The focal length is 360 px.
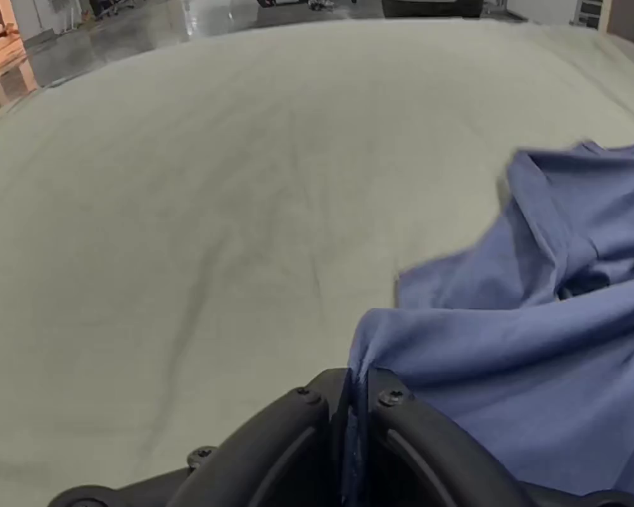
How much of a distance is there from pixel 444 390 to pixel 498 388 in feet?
0.096

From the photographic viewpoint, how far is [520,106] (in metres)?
0.430

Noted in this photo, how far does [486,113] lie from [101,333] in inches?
19.50

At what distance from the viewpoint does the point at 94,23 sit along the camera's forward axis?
4581 millimetres

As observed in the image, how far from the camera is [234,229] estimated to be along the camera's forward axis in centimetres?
31.2

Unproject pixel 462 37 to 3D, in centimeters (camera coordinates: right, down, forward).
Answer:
(32.1, -48.8, 66.7)

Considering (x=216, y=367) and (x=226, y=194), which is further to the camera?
(x=226, y=194)

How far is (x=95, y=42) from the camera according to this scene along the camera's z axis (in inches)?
138.02

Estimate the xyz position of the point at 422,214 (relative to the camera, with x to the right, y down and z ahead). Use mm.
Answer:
(91, -33, 302)

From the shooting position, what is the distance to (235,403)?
0.211 metres

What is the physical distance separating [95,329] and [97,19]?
713.9 centimetres

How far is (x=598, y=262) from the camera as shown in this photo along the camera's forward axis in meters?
0.214

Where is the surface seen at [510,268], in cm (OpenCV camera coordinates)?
(13.8, 1.3, 23.3)

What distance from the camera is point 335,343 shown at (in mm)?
233

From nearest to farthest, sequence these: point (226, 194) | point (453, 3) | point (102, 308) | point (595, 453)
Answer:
point (595, 453)
point (102, 308)
point (226, 194)
point (453, 3)

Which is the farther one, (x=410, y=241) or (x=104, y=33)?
(x=104, y=33)

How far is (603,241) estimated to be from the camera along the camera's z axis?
0.713 ft

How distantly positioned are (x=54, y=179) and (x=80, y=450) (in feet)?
1.246

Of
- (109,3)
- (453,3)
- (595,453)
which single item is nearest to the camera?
(595,453)

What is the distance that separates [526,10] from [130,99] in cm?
327.1

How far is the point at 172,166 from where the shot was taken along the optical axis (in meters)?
0.391

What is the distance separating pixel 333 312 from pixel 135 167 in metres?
0.314

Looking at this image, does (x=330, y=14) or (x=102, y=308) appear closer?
(x=102, y=308)
